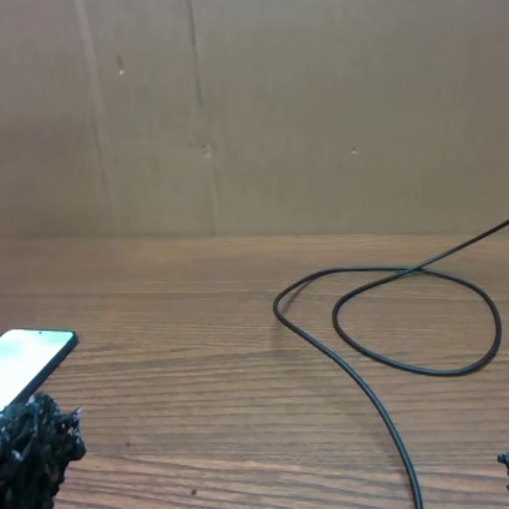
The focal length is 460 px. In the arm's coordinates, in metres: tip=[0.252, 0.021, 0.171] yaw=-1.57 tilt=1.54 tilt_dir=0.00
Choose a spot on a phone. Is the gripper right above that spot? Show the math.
Phone: at (9, 369)
Going straight down, the gripper lands: below the image
Error right in the image ≈ -0.253 m
Error up in the image ≈ 0.232 m
Image right, in the arm's axes = (cos(yaw), sin(yaw)) = (cos(-1.57), sin(-1.57)) = (0.001, -1.000)
Image up, in the arm's axes = (-sin(yaw), cos(yaw)) = (1.000, 0.001)
Move = error right · image right + error up · image up = -0.253 · (0.001, -1.000) + 0.232 · (1.000, 0.001) = (0.232, 0.253) m
New position = tip + move = (0.252, 0.021) + (0.232, 0.253) = (0.484, 0.274) m
Length of the move = √(0.232² + 0.253²) = 0.343 m
Lined up (within 0.02 m)? 0.343 ≥ 0.02, so no
